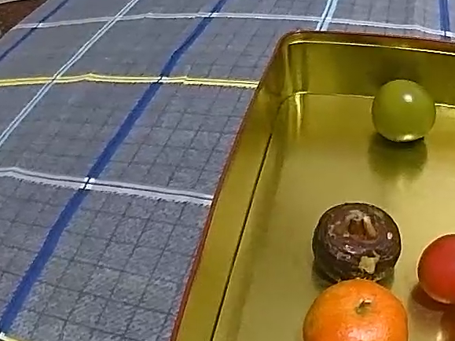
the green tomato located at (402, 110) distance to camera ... 25 cm
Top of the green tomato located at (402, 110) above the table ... 4 cm
